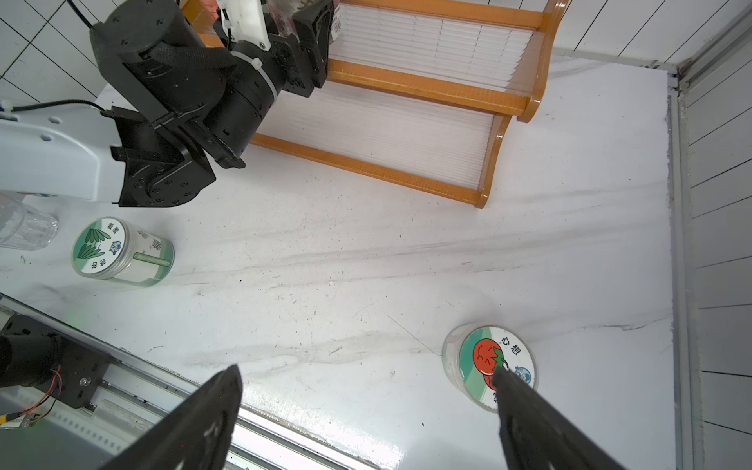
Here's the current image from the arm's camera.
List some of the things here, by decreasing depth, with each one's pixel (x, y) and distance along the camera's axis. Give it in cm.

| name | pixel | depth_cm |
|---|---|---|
| jar with green label | [113, 248] | 36.1 |
| wooden rack | [529, 78] | 30.1 |
| jar with tomato label | [471, 353] | 28.3 |

